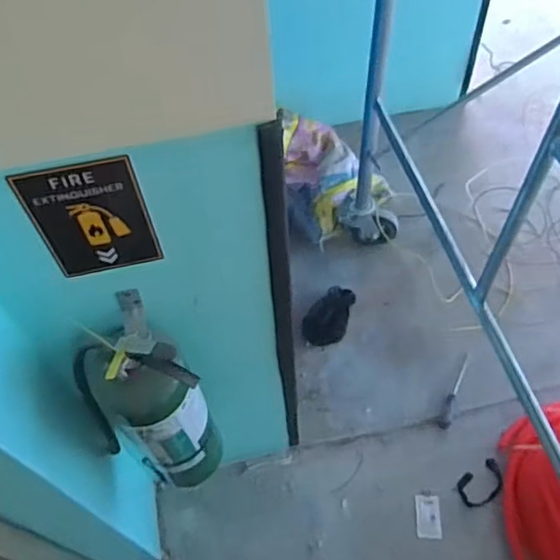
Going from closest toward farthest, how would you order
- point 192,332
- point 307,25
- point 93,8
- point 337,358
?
point 93,8 < point 192,332 < point 337,358 < point 307,25

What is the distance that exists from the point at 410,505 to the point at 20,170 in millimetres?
1190

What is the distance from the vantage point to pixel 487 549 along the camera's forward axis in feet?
4.394

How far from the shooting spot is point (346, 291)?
1.741 m

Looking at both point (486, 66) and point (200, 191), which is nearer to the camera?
point (200, 191)

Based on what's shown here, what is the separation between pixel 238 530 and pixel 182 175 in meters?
0.836

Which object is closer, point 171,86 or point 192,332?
point 171,86

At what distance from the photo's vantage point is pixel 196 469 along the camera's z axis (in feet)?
3.438

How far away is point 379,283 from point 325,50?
3.132 feet

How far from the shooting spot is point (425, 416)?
4.934 feet

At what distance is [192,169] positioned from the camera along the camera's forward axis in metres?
1.213

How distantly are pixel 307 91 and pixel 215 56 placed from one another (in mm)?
1850

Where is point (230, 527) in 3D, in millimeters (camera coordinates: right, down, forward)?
(-117, 580, 1405)

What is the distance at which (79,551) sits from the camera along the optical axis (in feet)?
3.887

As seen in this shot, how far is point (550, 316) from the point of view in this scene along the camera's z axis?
161.3 cm

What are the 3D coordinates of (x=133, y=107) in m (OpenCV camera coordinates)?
(-0.142, -0.168, 0.552)

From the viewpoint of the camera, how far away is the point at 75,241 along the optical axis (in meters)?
0.683

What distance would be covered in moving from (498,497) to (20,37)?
4.506 feet

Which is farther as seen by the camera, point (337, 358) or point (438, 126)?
point (438, 126)

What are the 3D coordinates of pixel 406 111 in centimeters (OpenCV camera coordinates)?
(43.5, -58.4, 196.6)

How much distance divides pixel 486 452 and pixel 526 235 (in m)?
0.694

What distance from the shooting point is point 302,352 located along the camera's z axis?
1.631 meters

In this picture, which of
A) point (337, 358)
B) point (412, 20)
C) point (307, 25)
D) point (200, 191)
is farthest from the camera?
point (307, 25)
